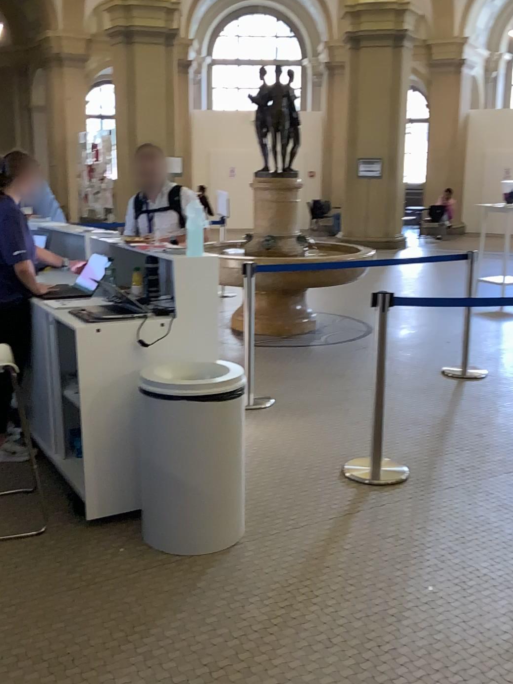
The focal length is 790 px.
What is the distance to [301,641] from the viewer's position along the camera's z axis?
2.67 metres

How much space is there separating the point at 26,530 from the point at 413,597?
167 cm

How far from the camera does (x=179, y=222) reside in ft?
15.8

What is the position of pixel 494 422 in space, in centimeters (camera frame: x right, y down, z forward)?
(147, 50, 488)

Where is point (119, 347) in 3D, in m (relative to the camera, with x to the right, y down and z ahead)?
(-0.60, 0.03, 3.47)

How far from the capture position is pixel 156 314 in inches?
143

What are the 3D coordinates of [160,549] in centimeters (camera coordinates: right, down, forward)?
(-40, 85, 328)

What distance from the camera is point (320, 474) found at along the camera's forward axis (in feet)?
13.5

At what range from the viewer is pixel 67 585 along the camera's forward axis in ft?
9.89

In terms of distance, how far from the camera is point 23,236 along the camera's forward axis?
408 cm

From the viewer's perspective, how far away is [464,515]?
364 cm

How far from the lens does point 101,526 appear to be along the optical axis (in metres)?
3.52

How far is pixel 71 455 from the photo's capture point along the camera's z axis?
377 cm

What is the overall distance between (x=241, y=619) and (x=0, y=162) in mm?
2587
